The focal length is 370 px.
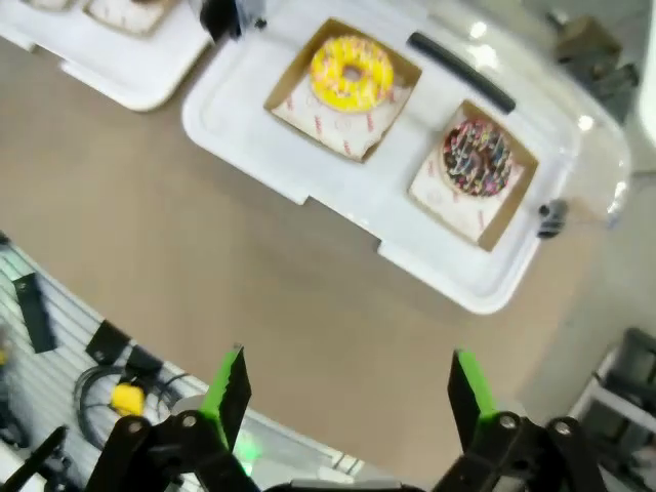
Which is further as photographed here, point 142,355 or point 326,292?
point 142,355

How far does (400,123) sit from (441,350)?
0.953 ft

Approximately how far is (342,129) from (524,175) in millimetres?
239

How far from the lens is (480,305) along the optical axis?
43.2 cm

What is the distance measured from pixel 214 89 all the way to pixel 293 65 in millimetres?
95

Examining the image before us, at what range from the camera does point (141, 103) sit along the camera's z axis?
0.377 meters

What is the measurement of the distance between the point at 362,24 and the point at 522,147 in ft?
0.830

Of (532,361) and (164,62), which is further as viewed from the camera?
(532,361)

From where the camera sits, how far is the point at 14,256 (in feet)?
1.738

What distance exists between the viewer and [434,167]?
0.430 m

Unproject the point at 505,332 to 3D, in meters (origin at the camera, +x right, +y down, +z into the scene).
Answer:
(0.244, 0.108, 0.467)

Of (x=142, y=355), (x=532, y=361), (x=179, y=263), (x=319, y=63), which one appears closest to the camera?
(x=319, y=63)

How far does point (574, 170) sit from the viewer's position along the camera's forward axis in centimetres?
44.4

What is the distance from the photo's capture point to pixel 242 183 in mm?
420

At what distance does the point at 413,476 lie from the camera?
18.84 inches

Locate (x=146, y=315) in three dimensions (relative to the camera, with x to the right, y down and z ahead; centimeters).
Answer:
(-23.0, 7.6, 42.4)

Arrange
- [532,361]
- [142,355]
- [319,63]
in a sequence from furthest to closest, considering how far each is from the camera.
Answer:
[142,355] > [532,361] > [319,63]

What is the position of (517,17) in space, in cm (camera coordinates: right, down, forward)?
(28.4, -35.7, 42.8)

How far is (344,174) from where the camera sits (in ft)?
1.378

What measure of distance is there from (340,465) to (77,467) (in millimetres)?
571

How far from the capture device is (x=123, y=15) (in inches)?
14.87

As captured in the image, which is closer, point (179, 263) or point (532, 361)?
point (179, 263)

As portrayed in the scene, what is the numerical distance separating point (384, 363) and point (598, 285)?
1.337 meters
